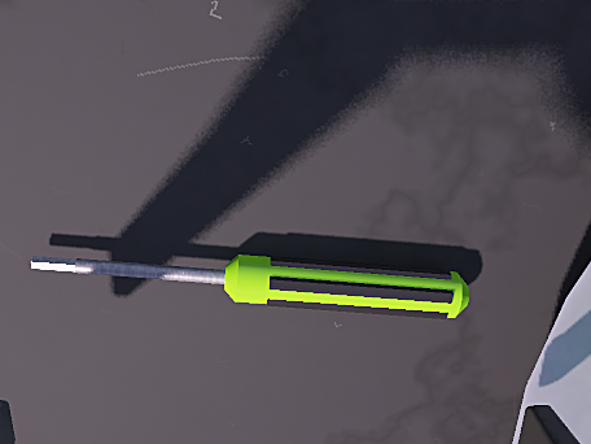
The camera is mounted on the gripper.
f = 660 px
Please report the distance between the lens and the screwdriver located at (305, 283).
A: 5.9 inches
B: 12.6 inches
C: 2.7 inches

A: 5.9 inches

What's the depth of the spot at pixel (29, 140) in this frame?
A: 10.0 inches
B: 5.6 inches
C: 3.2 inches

B: 5.6 inches

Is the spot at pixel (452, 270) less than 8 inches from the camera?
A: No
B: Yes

B: Yes

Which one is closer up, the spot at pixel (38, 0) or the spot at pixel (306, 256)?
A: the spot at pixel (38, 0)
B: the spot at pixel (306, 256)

A: the spot at pixel (38, 0)

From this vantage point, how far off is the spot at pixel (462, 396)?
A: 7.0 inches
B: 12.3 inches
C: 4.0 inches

A: 7.0 inches

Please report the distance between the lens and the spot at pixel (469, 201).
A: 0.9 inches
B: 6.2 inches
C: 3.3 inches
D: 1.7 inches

B: 6.2 inches

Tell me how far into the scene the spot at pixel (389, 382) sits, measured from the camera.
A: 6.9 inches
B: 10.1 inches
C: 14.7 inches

A: 6.9 inches

